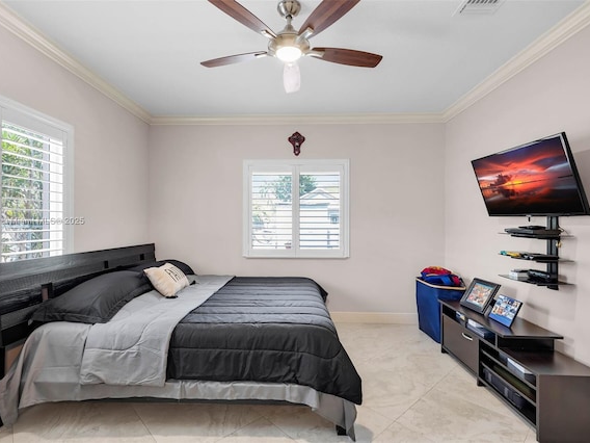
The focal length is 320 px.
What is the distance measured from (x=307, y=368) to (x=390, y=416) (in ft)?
2.41

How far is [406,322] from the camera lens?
4.14 meters

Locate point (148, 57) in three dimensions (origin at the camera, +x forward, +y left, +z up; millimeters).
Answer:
(2659, 1250, 1388)

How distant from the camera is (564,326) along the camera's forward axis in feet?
7.68

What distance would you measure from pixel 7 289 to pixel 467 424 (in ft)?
10.3

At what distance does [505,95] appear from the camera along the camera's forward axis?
3.03 meters

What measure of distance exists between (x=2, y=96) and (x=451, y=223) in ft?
14.6

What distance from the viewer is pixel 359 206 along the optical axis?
13.7 ft

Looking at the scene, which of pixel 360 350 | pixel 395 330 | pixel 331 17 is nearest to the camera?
pixel 331 17

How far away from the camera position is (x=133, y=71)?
2894 millimetres

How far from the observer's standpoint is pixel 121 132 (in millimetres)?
3504

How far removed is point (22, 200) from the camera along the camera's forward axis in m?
2.22

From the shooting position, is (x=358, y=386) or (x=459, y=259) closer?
(x=358, y=386)

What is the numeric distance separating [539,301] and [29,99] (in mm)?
4191

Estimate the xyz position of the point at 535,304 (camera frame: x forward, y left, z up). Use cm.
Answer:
(263, -192, -66)

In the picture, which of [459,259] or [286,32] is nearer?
[286,32]

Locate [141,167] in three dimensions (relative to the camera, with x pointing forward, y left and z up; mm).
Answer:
(3985, 1954, 681)

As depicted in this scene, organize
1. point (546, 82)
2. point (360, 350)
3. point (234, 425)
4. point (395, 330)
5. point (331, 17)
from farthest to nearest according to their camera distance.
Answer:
point (395, 330) > point (360, 350) > point (546, 82) > point (234, 425) > point (331, 17)

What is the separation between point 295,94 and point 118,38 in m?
1.72

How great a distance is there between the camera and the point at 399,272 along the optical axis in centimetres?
417

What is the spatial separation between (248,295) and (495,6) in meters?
2.83

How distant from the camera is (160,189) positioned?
13.7 ft

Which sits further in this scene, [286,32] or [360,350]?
[360,350]
